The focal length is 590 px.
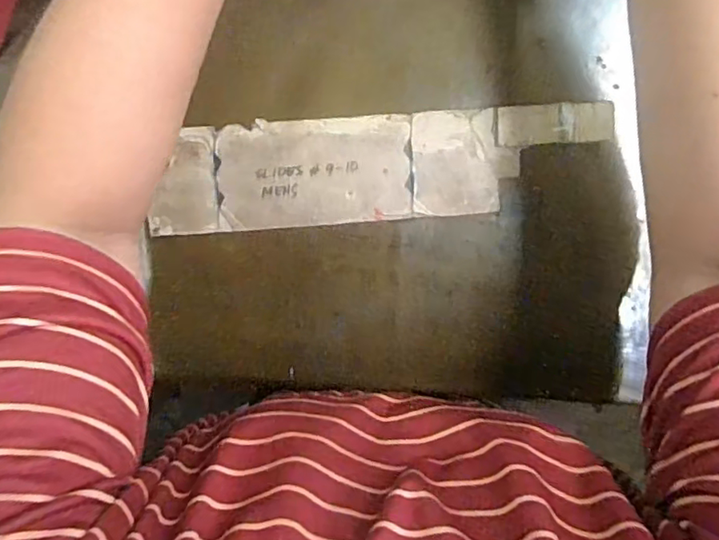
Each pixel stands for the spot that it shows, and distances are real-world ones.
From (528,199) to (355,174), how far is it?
4.98 inches

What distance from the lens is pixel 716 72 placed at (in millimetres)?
280

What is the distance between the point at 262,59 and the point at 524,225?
0.721 feet

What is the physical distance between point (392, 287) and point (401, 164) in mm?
89

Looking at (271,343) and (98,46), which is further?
(271,343)

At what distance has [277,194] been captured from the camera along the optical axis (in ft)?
1.371

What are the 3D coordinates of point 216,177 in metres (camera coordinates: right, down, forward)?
(-0.101, -0.065, 0.416)

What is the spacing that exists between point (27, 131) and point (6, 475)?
0.146 m

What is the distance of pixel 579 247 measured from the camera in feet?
1.413

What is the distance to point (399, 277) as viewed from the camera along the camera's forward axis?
0.431 metres

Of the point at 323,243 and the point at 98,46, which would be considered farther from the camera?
the point at 323,243

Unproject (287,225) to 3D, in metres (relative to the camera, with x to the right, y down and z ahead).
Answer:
(-0.051, -0.032, 0.422)

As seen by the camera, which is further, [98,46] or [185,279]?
[185,279]

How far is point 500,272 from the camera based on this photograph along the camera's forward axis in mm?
430

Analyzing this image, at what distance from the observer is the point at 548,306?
435 mm

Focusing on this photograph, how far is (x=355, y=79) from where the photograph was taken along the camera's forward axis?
42.2 centimetres

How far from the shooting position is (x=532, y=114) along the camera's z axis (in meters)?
0.410

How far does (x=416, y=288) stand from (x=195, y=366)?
173mm

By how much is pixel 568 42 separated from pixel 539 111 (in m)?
0.051

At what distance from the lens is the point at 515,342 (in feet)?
1.423

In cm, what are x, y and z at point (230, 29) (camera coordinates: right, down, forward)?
(-8.7, -16.2, 39.6)
